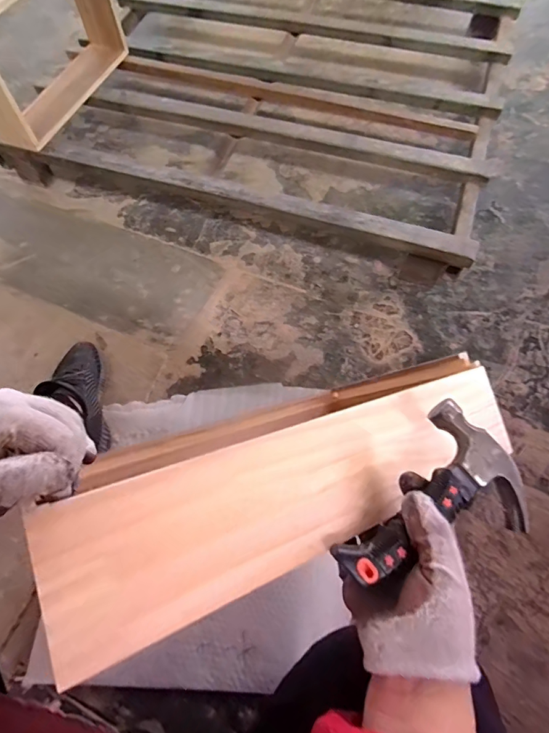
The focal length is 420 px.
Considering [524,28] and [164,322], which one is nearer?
[164,322]

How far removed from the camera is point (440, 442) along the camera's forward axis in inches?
16.09

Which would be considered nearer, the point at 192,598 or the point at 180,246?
the point at 192,598

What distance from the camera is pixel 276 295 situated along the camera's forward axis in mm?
949

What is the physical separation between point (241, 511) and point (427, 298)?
0.768 meters

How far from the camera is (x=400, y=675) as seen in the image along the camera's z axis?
0.274 meters

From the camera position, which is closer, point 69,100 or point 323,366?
point 323,366

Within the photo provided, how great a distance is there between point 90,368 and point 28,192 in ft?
2.062

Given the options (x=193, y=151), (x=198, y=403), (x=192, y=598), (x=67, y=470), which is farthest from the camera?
(x=193, y=151)

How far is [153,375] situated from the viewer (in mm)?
865

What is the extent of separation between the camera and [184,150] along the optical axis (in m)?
1.156

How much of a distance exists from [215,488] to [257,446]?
4.4cm

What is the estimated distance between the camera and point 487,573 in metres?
0.727

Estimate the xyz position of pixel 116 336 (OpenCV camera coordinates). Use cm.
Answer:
(-34.5, -6.6, 90.4)

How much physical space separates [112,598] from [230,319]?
2.340 feet

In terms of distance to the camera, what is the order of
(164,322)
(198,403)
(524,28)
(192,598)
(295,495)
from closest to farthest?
(192,598), (295,495), (198,403), (164,322), (524,28)

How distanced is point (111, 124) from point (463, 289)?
106.0cm

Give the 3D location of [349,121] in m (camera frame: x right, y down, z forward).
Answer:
(0.207, -0.685, 1.166)

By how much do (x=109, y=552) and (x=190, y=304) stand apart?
73.1cm

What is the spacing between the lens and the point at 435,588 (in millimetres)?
279

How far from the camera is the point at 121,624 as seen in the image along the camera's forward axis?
0.820 feet

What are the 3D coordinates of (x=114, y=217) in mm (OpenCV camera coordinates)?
(-407, -380, 1049)

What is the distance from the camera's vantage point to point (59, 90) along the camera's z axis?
1.041m
